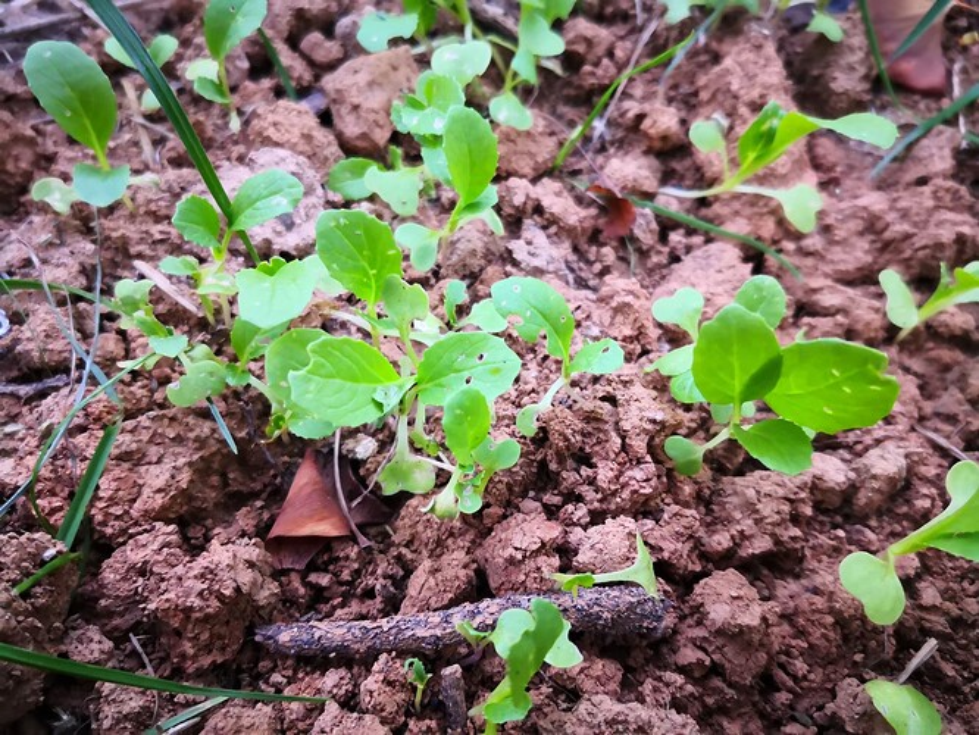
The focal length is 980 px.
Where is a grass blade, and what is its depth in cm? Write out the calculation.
Position in the image: (716, 231)
Edge pixels: (625, 197), (801, 274)
Size in the image = sqrt((801 - 625)^2 + (274 - 197)^2) = 192 px
Actual size ≈ 6.7 cm
Distance = focal length * actual size / size in the image = 980 * 6.7 / 192 = 34.2 cm
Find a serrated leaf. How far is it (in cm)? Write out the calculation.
Position in the image: (72, 91)
Edge pixels: (37, 43), (108, 144)
Size in the image = sqrt((108 - 37)^2 + (144 - 43)^2) = 123 px
Actual size ≈ 3.6 cm
Distance = focal length * actual size / size in the image = 980 * 3.6 / 123 = 28.7 cm
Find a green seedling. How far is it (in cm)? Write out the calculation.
Position in the image: (768, 377)
Edge pixels: (653, 315), (885, 415)
Size in the image = sqrt((885 - 653)^2 + (415 - 315)^2) = 253 px
Actual size ≈ 6.5 cm
Distance = focal length * actual size / size in the image = 980 * 6.5 / 253 = 25.2 cm
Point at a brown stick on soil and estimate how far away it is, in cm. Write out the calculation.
Position in the image: (482, 616)
Edge pixels: (262, 643), (668, 607)
Size in the image = sqrt((668 - 262)^2 + (643 - 607)^2) = 408 px
Actual size ≈ 10.4 cm
Distance = focal length * actual size / size in the image = 980 * 10.4 / 408 = 25.0 cm
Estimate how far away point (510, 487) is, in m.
0.277
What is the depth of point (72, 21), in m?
0.350
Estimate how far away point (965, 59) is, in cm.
39.3
